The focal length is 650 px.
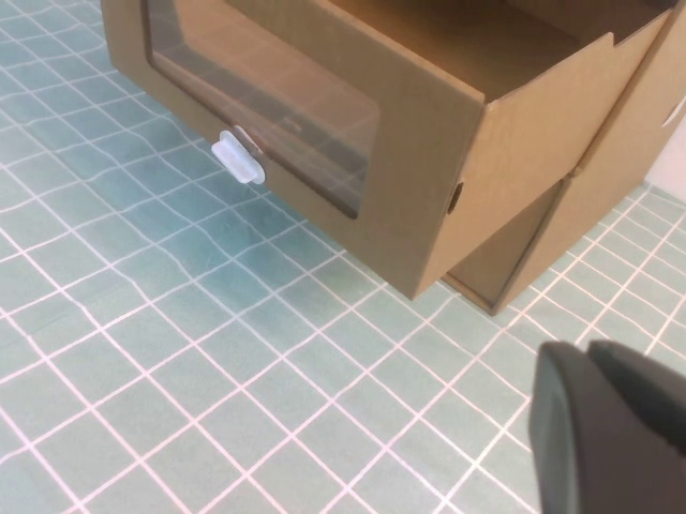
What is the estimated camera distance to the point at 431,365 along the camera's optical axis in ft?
1.60

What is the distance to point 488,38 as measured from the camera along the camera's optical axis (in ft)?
1.73

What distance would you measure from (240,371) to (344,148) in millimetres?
189

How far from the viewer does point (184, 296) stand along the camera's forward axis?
48.3 cm

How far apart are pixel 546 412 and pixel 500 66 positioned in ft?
1.44

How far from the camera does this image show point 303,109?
0.34 meters

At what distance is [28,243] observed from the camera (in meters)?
0.49

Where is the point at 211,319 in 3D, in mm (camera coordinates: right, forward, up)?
(-89, 472, -40)

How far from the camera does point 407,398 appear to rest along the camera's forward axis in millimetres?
459

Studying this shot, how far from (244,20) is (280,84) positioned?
38 mm

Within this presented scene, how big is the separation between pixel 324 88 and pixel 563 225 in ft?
0.91

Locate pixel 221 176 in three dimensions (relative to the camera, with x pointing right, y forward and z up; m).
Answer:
(-0.105, 0.601, 0.082)

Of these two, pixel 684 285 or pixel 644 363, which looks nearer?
pixel 644 363

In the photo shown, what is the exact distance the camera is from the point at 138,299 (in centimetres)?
47.1

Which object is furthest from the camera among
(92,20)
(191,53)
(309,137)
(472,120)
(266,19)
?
(92,20)

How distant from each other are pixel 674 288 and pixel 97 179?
543mm

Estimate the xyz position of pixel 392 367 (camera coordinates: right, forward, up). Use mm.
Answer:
(43, 477, -76)

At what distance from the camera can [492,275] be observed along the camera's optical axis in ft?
1.72

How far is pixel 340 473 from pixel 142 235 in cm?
25.0

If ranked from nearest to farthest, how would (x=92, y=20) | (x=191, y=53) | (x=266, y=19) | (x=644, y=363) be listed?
(x=644, y=363)
(x=266, y=19)
(x=191, y=53)
(x=92, y=20)

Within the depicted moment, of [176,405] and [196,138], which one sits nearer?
[176,405]

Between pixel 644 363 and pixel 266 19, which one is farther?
pixel 266 19

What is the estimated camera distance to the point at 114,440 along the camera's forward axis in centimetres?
38.8
